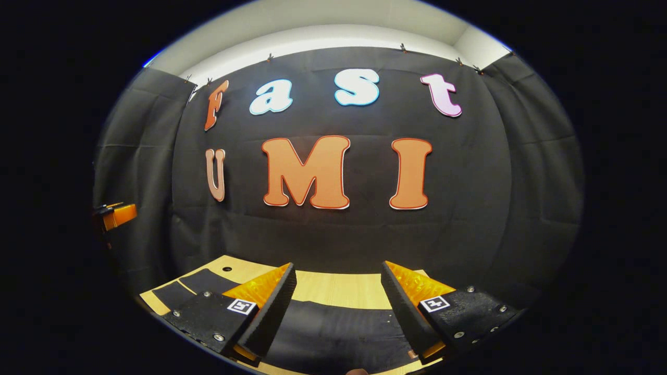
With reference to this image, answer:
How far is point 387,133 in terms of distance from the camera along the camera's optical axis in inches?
22.54

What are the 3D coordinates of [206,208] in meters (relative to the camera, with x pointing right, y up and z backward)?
(-0.675, -0.097, -0.681)

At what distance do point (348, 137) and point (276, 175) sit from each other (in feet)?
1.059

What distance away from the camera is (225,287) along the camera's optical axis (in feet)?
1.354

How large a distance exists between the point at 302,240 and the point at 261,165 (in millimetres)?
399

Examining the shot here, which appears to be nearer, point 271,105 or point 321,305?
point 321,305

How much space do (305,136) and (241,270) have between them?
2.306 feet

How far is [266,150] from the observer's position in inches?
24.17

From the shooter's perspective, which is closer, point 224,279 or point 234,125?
point 224,279

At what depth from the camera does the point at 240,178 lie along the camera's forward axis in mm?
654

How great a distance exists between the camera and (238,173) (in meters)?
0.651

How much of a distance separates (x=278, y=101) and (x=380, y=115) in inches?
17.25

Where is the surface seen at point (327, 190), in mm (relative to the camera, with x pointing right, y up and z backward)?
(-27, 4, -622)

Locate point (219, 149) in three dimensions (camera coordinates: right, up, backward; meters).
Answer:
(-0.564, 0.237, -0.651)

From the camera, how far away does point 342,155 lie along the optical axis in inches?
23.39

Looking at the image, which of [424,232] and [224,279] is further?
[424,232]

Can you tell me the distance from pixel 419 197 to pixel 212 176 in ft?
3.139

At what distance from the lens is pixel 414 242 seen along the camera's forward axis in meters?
0.654

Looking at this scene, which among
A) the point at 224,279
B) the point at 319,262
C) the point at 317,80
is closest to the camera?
the point at 224,279

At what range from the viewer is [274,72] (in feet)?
1.915

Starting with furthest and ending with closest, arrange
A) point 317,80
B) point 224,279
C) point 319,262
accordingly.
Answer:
point 319,262 > point 317,80 > point 224,279

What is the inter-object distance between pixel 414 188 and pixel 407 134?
0.793 feet

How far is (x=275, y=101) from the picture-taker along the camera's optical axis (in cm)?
59.7
